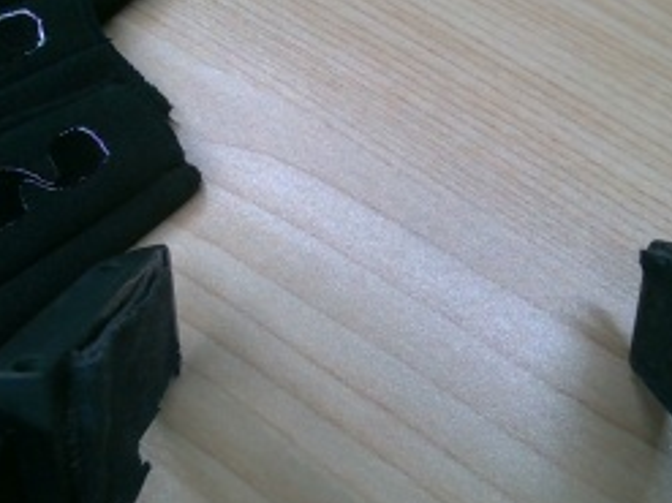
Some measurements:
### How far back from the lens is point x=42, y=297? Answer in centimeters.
10.6 centimetres

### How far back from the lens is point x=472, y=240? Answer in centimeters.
11.4 centimetres

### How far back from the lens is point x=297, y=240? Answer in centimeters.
11.5 centimetres

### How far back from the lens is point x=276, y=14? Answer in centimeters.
14.0 centimetres

